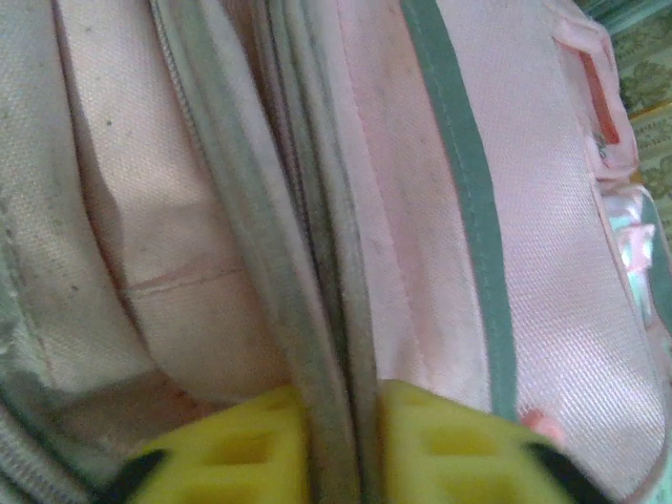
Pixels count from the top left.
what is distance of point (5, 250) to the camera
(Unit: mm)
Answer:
73 mm
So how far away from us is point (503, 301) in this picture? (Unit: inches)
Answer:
5.0 in
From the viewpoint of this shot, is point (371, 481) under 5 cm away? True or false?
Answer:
false
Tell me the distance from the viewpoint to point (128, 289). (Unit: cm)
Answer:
8.6 cm
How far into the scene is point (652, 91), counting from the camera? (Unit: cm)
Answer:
58.4 cm
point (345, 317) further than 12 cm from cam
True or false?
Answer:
false
